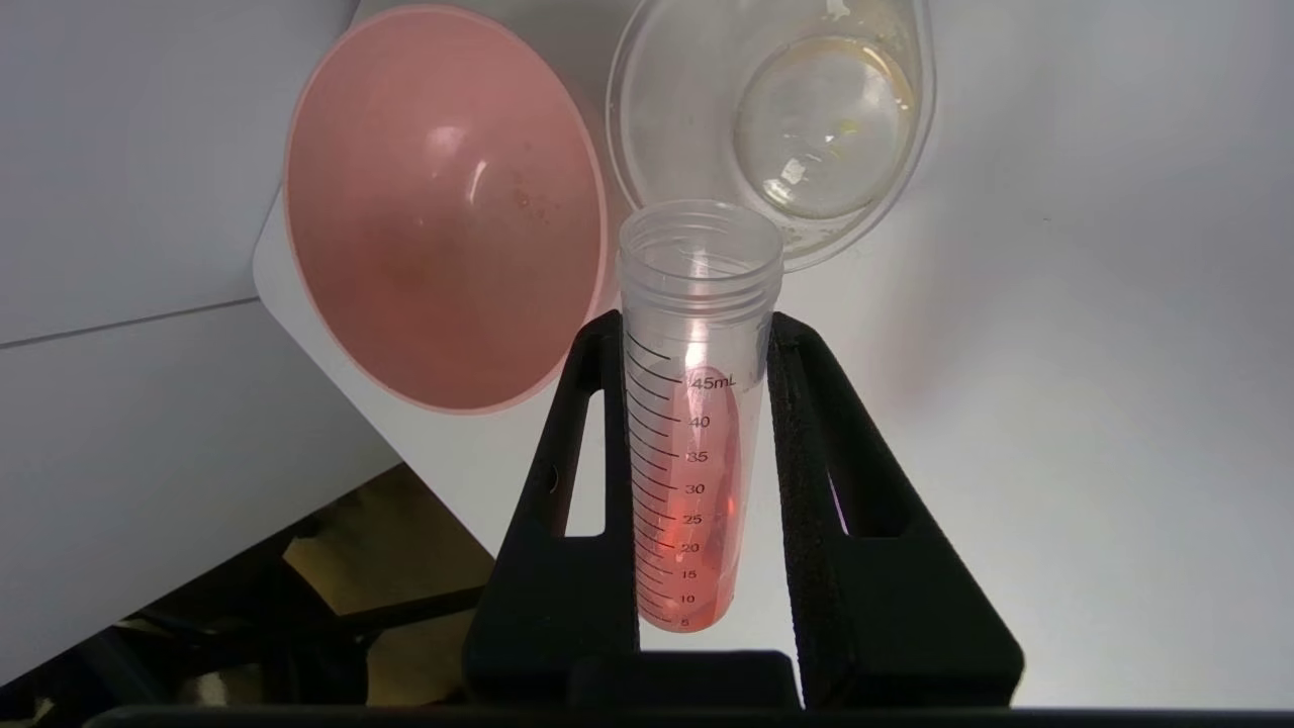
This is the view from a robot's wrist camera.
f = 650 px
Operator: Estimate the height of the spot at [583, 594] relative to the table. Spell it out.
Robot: twenty-two centimetres
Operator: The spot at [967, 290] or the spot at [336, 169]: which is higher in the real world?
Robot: the spot at [336, 169]
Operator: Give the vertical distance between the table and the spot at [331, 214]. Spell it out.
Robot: six centimetres
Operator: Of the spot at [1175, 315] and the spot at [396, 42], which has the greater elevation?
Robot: the spot at [396, 42]
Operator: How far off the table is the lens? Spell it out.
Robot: twenty-seven centimetres
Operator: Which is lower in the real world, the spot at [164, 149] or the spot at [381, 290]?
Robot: the spot at [381, 290]
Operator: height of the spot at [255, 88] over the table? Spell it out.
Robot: four centimetres
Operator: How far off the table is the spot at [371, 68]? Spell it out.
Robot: seven centimetres
